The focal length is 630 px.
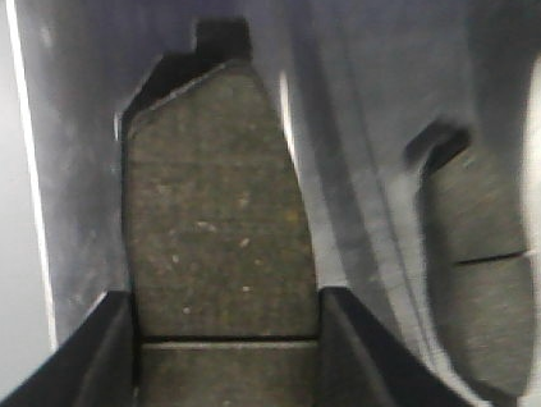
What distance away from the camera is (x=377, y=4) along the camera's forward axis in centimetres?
28.2

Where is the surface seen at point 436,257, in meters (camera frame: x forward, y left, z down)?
(0.269, -0.069, 0.023)

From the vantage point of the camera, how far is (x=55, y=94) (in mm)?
257

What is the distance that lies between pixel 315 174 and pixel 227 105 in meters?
0.156

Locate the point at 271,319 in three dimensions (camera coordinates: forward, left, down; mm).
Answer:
(116, 0, 21)

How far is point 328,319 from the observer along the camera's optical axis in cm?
11.3

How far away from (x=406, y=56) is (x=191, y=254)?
7.73 inches

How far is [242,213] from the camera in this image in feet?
0.381

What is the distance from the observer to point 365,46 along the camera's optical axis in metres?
0.279

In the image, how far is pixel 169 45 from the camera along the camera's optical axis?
10.49 inches

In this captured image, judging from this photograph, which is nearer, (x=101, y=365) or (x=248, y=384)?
(x=101, y=365)

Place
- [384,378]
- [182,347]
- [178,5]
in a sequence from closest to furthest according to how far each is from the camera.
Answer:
1. [384,378]
2. [182,347]
3. [178,5]

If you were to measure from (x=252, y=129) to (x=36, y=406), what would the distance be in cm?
6.1

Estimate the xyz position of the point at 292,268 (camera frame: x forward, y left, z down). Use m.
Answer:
(0.117, -0.004, 0.012)

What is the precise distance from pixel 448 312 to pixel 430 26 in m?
0.125

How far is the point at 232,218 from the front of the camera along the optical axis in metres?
0.116

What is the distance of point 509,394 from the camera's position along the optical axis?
26.4 centimetres

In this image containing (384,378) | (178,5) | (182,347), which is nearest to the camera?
(384,378)

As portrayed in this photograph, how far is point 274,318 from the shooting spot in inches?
4.57

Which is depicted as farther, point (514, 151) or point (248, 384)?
point (514, 151)

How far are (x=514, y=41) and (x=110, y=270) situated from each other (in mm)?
204

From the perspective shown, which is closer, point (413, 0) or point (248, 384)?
point (248, 384)

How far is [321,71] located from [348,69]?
12 mm
